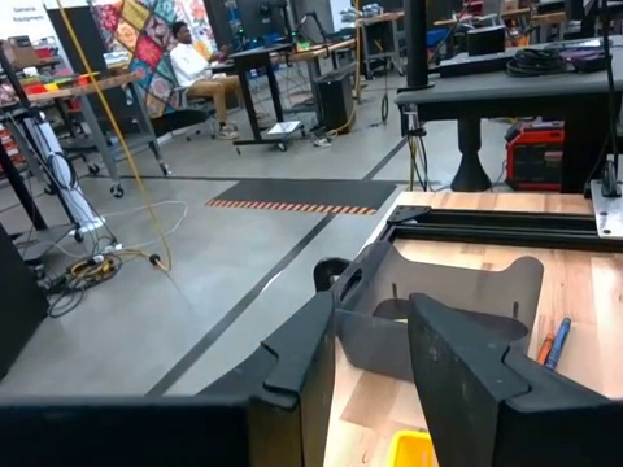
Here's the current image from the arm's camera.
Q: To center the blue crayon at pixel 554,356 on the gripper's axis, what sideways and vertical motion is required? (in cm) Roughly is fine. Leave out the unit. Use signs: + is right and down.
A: (20, 19)
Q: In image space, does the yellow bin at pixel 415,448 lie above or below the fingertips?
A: below
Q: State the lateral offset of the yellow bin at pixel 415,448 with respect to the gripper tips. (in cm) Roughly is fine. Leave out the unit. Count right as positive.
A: 5
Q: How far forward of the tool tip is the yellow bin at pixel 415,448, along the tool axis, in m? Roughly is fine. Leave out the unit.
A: 0.14
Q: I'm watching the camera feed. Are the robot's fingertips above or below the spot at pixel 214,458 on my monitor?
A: above
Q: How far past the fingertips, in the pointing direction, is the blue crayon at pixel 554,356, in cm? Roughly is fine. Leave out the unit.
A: 25
